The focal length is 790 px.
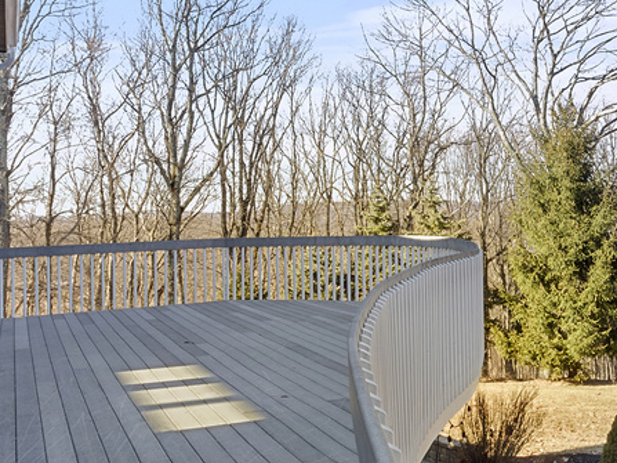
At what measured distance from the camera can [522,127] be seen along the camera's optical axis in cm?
2365

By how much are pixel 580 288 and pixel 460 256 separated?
12236mm

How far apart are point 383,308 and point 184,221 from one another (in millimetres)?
18686

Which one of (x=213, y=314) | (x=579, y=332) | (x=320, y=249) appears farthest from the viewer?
(x=579, y=332)

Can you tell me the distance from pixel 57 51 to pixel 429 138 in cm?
1042

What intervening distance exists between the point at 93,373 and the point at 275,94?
18.3 m

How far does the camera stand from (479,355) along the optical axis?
27.2ft

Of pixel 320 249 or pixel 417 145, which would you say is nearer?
pixel 320 249

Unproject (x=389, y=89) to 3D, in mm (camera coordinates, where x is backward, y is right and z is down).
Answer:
(-25489, 2689, -4588)

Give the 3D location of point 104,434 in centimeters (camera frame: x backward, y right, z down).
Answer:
(-495, -114, 118)

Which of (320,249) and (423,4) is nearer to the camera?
(320,249)

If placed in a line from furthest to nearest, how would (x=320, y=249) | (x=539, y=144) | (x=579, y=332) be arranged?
(x=539, y=144), (x=579, y=332), (x=320, y=249)

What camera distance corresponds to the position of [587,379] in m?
18.6

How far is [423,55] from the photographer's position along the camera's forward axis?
25.0 m

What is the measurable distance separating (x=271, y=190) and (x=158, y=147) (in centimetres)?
326

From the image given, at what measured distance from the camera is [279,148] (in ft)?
80.3

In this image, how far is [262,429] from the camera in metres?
4.87

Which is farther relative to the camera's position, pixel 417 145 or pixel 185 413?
pixel 417 145

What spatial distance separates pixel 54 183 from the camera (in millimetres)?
22962

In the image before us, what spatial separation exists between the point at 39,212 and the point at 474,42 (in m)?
13.1

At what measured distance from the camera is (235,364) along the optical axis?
701 centimetres

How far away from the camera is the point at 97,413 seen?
546cm

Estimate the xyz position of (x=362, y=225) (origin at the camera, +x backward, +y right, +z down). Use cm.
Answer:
(-2356, 167, -18)
